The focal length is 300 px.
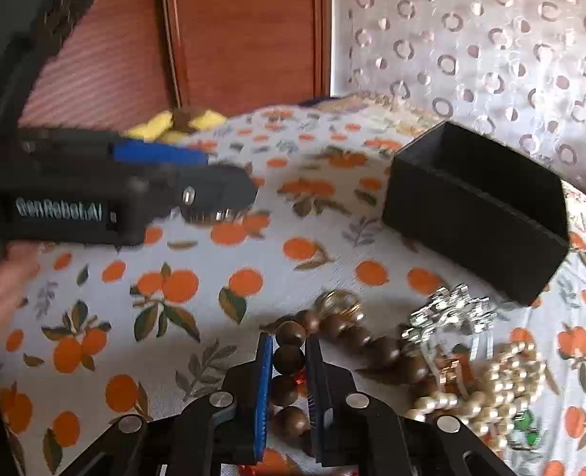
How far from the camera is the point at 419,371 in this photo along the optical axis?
0.113 m

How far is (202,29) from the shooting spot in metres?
0.703

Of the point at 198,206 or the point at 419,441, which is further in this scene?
the point at 198,206

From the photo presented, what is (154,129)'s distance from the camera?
497 millimetres

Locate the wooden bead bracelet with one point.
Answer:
[337,330]

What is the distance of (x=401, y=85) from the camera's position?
182.7 cm

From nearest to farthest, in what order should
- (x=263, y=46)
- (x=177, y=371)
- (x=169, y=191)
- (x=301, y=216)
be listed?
(x=169, y=191) → (x=177, y=371) → (x=301, y=216) → (x=263, y=46)

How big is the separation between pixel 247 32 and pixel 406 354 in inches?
42.11

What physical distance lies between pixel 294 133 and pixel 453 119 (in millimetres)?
1899

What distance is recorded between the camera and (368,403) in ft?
0.232

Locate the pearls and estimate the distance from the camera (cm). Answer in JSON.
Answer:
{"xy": [500, 388], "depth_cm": 9.9}

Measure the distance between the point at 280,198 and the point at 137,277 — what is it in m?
0.125

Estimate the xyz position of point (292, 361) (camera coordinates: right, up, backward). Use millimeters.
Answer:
(0, -49, -111)

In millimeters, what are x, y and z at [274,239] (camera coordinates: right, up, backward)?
(-12, -1, -200)

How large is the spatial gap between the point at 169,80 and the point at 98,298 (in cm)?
81.9

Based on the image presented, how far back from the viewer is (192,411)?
0.065 meters

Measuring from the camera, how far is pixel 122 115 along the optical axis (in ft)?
2.237

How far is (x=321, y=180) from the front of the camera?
0.257 metres

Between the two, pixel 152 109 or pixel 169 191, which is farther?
pixel 152 109
